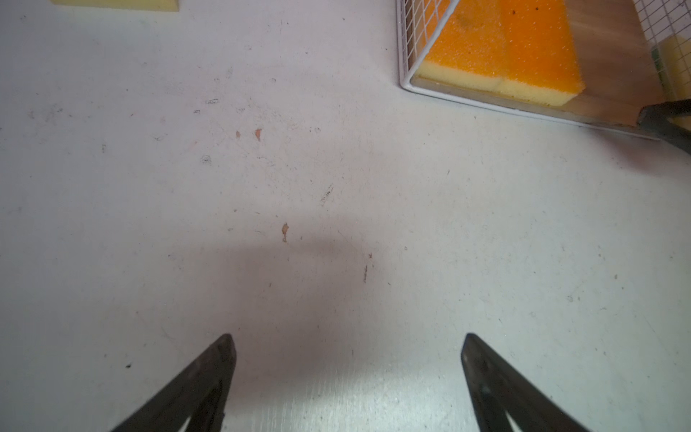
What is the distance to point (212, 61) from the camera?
16.5 cm

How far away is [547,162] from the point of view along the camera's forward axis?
212 mm

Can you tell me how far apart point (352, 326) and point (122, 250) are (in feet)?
0.435

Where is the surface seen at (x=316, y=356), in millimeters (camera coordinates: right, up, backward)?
(-18, -77, -137)

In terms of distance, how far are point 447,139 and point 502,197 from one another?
62mm

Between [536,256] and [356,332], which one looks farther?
[536,256]

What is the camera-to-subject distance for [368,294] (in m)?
0.152

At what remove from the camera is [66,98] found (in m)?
0.140

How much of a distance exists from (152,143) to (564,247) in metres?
0.304

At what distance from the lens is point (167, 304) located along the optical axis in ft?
0.418

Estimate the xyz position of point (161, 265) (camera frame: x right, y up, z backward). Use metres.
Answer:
(-0.101, -0.027, -0.131)

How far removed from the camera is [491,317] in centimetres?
16.7

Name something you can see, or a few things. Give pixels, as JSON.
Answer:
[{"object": "green-edged sponge", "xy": [673, 56]}]

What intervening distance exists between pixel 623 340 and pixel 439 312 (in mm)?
159

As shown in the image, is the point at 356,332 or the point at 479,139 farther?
the point at 479,139

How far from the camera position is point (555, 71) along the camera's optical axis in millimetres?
192

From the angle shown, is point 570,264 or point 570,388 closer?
point 570,388

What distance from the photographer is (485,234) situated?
0.181 m
